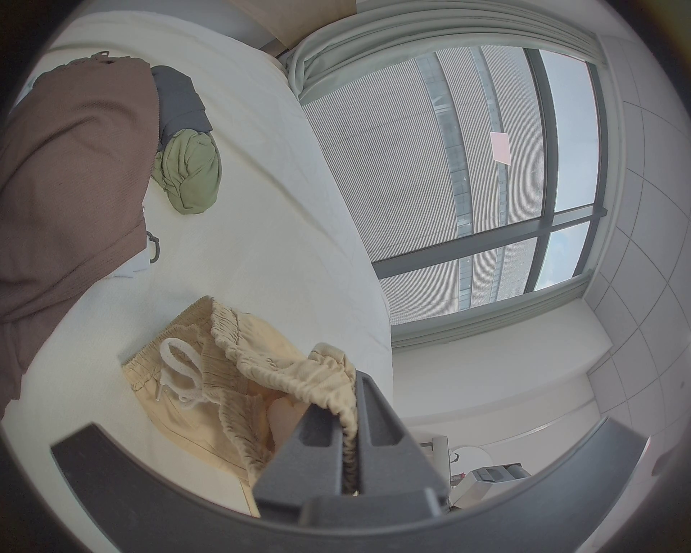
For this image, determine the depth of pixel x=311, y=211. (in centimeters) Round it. 59cm
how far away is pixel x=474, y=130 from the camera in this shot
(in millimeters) 805mm
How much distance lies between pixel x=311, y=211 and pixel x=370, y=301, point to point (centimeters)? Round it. 64cm
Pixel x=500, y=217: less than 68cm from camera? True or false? false
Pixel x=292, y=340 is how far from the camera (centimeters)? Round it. 36cm
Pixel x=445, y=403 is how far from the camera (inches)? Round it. 58in
